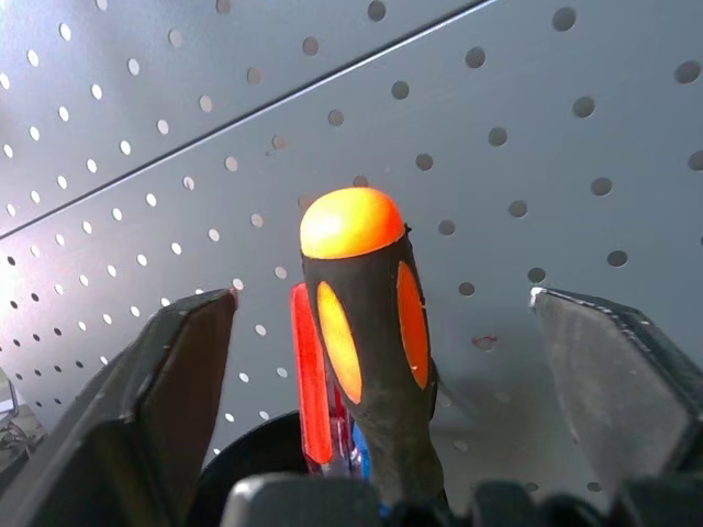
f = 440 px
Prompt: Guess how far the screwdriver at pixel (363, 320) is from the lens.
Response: 8.9 centimetres

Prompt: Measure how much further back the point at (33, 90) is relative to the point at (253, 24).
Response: 5.6 centimetres

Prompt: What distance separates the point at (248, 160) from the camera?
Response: 20.9 centimetres

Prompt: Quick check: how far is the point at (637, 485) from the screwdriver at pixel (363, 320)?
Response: 5.2 centimetres

